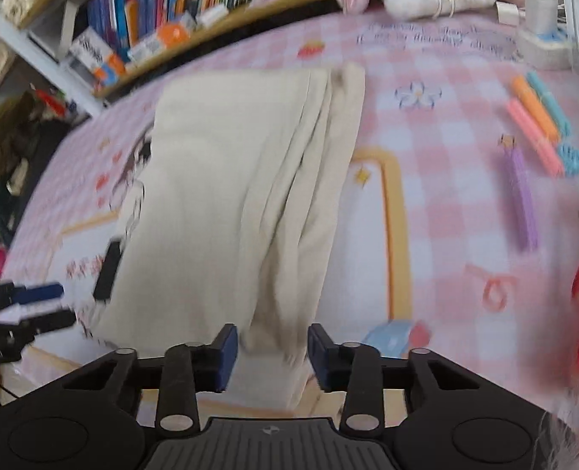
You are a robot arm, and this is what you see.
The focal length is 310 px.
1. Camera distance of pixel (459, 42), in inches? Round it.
Pixel (459, 42) sits 11 inches from the camera.
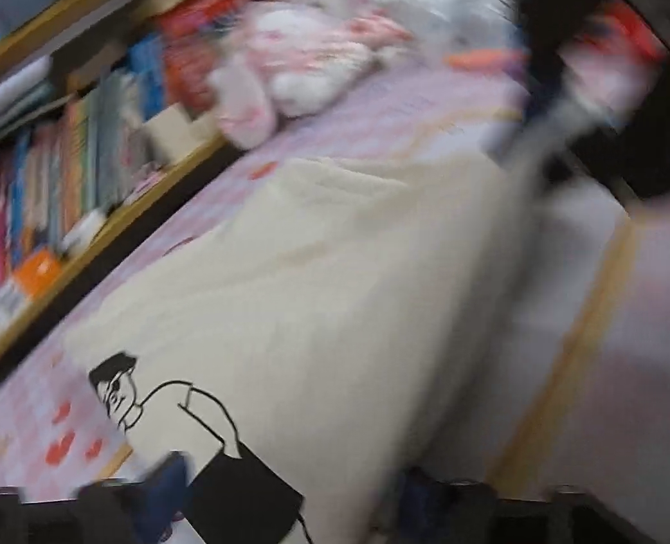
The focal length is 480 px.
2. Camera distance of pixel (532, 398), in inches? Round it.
Pixel (532, 398) sits 6 inches from the camera.
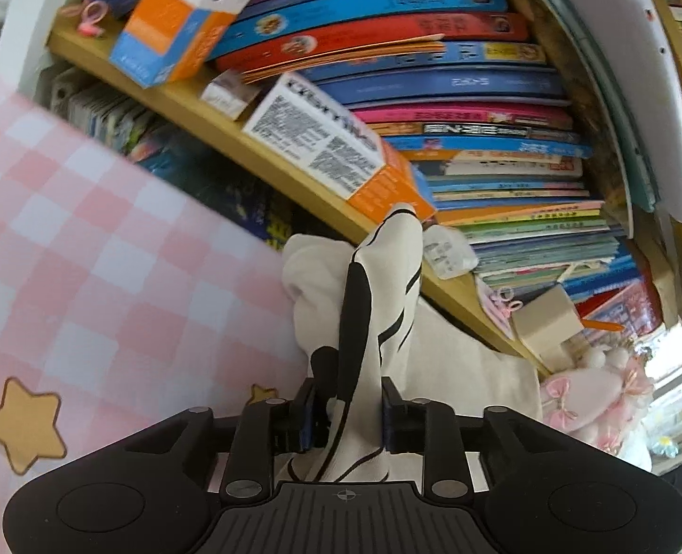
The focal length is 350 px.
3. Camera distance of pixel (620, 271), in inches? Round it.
Pixel (620, 271) sits 14 inches from the camera.
